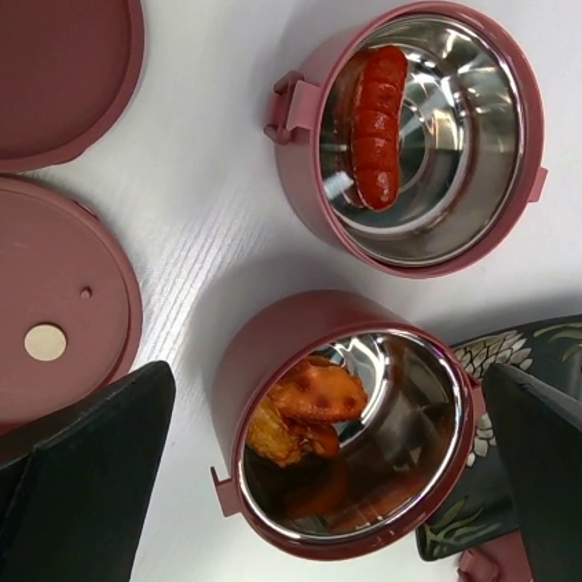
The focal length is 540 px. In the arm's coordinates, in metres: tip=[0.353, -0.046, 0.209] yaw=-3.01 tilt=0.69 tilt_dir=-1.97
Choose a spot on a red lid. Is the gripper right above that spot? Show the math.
Red lid: at (14, 277)
Where the gripper would land: (209, 255)
Gap right in the image ≈ -0.103 m
Gap up in the image ≈ -0.004 m
Image right, in the arm's axes = (cos(yaw), sin(yaw)) = (cos(-3.01), sin(-3.01)) = (-0.991, -0.131)
Image up, in the arm's axes = (-sin(yaw), cos(yaw)) = (0.131, -0.991)
Move = gap right * image right + gap up * image up = -0.103 * (-0.991, -0.131) + (-0.004) * (0.131, -0.991) = (0.102, 0.017) m
New position = tip + move = (0.353, -0.046) + (0.102, 0.017) = (0.455, -0.029) m
Length of the move = sqrt(0.102^2 + 0.017^2) = 0.103 m
Lined up (within 0.02 m)? 0.103 >= 0.02, so no
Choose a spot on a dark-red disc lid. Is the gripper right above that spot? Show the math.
Dark-red disc lid: at (32, 76)
Where the gripper would land: (209, 255)
Gap right in the image ≈ -0.082 m
Gap up in the image ≈ 0.096 m
Image right, in the arm's axes = (cos(yaw), sin(yaw)) = (cos(-3.01), sin(-3.01)) = (-0.991, -0.131)
Image up, in the arm's axes = (-sin(yaw), cos(yaw)) = (0.131, -0.991)
Move = gap right * image right + gap up * image up = -0.082 * (-0.991, -0.131) + 0.096 * (0.131, -0.991) = (0.094, -0.084) m
New position = tip + move = (0.353, -0.046) + (0.094, -0.084) = (0.447, -0.130) m
Length of the move = sqrt(0.094^2 + (-0.084)^2) = 0.126 m
Lined up (within 0.02 m)? 0.126 >= 0.02, so no
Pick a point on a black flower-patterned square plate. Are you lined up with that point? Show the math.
Black flower-patterned square plate: at (562, 351)
Where the gripper would land: (209, 255)
Gap right in the image ≈ 0.273 m
Gap up in the image ≈ -0.091 m
Image right, in the arm's axes = (cos(yaw), sin(yaw)) = (cos(-3.01), sin(-3.01)) = (-0.991, -0.131)
Image up, in the arm's axes = (-sin(yaw), cos(yaw)) = (0.131, -0.991)
Move = gap right * image right + gap up * image up = 0.273 * (-0.991, -0.131) + (-0.091) * (0.131, -0.991) = (-0.282, 0.054) m
New position = tip + move = (0.353, -0.046) + (-0.282, 0.054) = (0.071, 0.008) m
Length of the move = sqrt((-0.282)^2 + 0.054^2) = 0.287 m
Lined up (within 0.02 m)? 0.287 >= 0.02, so no
